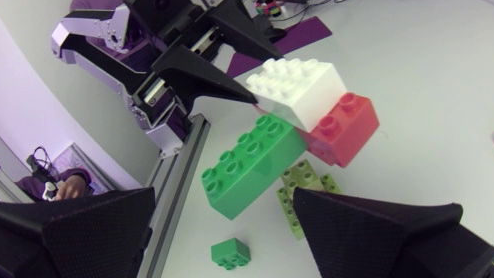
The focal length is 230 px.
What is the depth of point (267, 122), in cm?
13.5
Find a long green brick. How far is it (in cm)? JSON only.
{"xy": [250, 166], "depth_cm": 12.2}
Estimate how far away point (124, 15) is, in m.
0.231
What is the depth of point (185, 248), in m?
0.286
